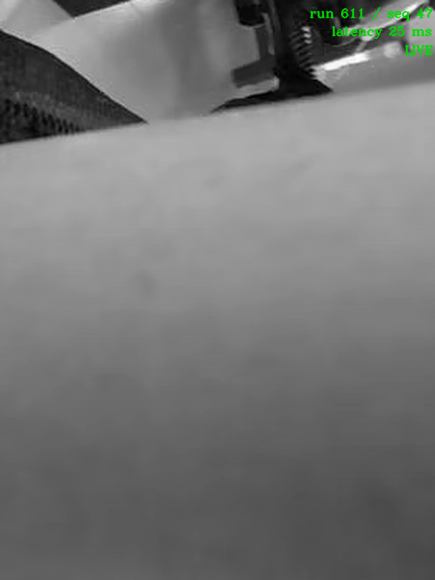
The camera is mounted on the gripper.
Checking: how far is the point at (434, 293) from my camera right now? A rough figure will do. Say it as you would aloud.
Four centimetres.

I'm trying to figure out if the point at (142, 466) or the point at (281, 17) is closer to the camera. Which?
The point at (142, 466).

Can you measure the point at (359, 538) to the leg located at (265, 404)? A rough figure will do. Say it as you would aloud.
One centimetre.

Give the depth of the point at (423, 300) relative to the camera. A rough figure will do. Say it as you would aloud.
Four centimetres.

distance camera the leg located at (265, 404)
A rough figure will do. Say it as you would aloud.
Five centimetres.

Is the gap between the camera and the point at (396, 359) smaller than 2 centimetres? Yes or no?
No.

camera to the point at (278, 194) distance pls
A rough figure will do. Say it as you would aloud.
Five centimetres.

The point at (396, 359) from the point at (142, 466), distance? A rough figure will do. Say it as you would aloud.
Two centimetres.

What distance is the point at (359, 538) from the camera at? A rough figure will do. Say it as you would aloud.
Four centimetres.

